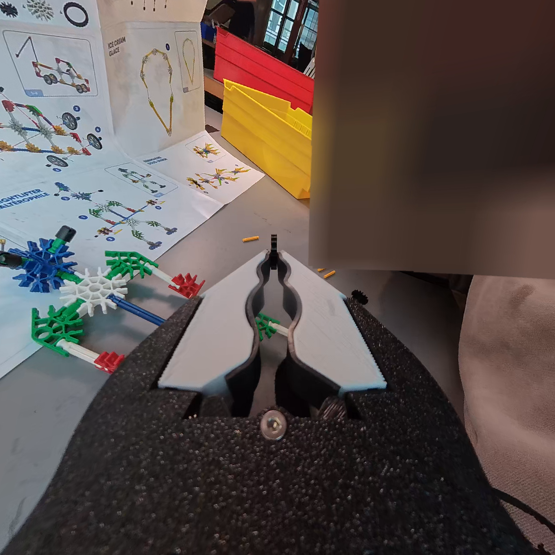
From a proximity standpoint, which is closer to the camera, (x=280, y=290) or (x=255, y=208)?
(x=280, y=290)

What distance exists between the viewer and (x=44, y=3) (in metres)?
0.195

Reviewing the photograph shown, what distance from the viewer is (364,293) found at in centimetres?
31.8

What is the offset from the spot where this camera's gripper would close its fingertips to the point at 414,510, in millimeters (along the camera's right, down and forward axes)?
(24, 55, -112)

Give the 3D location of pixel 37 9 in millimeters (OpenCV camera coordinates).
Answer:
(-201, -224, 195)

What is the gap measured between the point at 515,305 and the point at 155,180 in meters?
0.429

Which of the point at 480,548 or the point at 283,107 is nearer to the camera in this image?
the point at 480,548

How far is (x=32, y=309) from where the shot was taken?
0.145m

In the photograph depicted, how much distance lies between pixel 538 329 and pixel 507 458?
11.0cm

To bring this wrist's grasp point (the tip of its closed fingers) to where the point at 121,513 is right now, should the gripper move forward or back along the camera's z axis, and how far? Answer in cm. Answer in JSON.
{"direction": "back", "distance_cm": 11.3}

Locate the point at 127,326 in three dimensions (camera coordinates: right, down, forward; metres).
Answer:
(-0.111, 0.036, 0.172)

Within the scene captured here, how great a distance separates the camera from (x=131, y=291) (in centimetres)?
19.3

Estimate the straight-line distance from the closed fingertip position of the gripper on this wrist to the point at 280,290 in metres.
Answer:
0.110

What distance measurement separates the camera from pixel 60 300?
6.54 inches

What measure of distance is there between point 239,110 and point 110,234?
0.396m

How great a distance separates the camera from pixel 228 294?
98mm

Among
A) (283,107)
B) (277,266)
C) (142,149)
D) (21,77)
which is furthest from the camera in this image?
(283,107)

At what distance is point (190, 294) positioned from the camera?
7.90 inches

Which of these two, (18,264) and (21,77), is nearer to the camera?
(18,264)

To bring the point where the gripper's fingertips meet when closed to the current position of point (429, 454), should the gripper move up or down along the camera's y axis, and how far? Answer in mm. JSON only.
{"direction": "down", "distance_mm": 53}

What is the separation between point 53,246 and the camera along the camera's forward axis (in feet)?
0.532

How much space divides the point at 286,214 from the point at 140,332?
288 mm

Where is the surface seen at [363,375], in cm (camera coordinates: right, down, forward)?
(2.5, 2.8, 6.7)

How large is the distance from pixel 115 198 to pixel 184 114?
219 mm

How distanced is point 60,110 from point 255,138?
11.97 inches

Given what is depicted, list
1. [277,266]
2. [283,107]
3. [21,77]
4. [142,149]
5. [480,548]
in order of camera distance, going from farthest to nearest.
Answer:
1. [283,107]
2. [142,149]
3. [21,77]
4. [277,266]
5. [480,548]

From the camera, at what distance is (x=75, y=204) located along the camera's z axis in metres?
0.233
